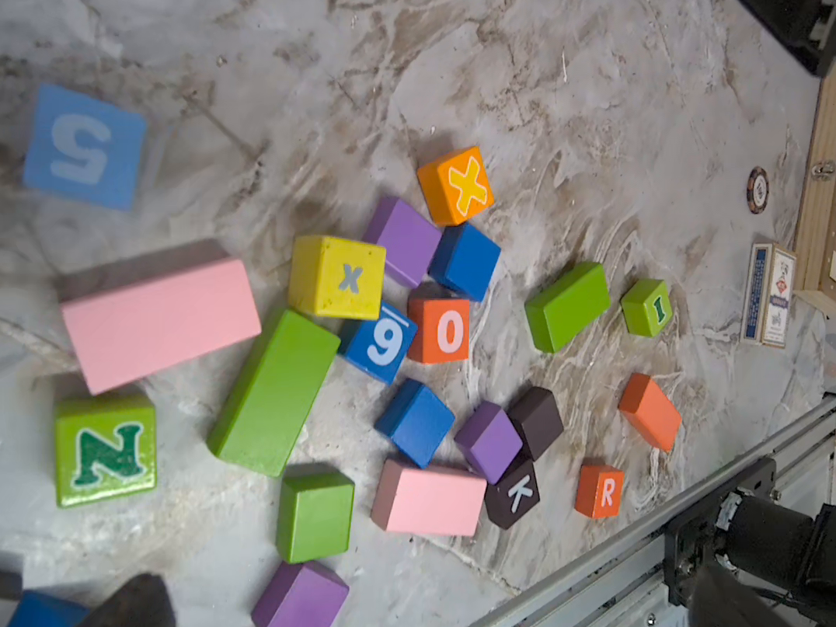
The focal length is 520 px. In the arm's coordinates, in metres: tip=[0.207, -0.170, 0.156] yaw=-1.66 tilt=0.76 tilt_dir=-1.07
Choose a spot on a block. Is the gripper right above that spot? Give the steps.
Block: at (254, 434)
Spot straight below the gripper: (204, 407)
Error right in the picture ≈ 0.015 m
Error up in the picture ≈ -0.010 m
Picture right, in the arm's axes = (cos(yaw), sin(yaw)) = (cos(-1.66), sin(-1.66)) = (-0.089, -0.996)
Picture up, in the arm's axes = (-sin(yaw), cos(yaw)) = (0.996, -0.089)
Move = error right × picture right + error up × picture up = 0.015 × (-0.089, -0.996) + (-0.010) × (0.996, -0.089) = (-0.011, -0.014) m
Target = tip + move = (0.207, -0.170) + (-0.011, -0.014) = (0.196, -0.184) m
Length of the move = √((-0.011)² + (-0.014)²) = 0.018 m
Lined up (within 0.02 m)? 0.018 < 0.02, so yes
